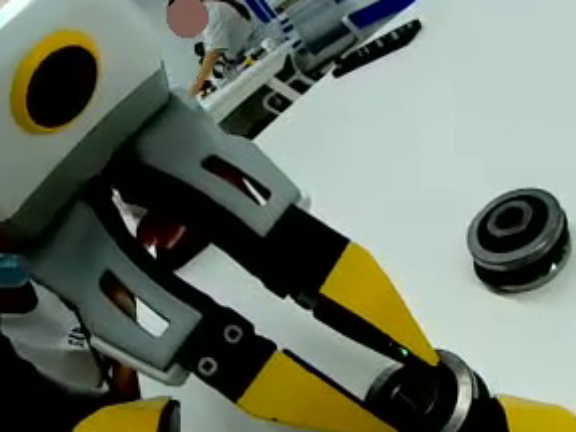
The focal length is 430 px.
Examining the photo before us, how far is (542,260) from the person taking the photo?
0.443ft

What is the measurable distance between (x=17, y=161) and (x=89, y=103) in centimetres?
2.6

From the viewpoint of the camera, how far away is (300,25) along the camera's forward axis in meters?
3.194

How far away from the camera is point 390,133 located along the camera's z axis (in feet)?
1.135

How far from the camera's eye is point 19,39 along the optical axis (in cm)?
8.5

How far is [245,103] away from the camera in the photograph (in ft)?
7.259

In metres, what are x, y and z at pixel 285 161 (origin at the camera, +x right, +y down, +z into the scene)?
(-0.003, -0.061, 0.475)

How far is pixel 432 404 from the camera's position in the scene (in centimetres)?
11.5

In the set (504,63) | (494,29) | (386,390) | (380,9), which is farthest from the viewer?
(380,9)

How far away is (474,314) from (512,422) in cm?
7.8

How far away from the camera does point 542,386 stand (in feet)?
0.366

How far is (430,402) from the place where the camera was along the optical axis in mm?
116

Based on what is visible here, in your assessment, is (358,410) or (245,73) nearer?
(358,410)

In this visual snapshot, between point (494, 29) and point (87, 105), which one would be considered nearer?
point (87, 105)

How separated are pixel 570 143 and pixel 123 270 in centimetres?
21.1

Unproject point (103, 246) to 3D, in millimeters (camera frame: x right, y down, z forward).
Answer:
(-59, 10, 126)

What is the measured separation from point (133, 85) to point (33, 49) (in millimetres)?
34

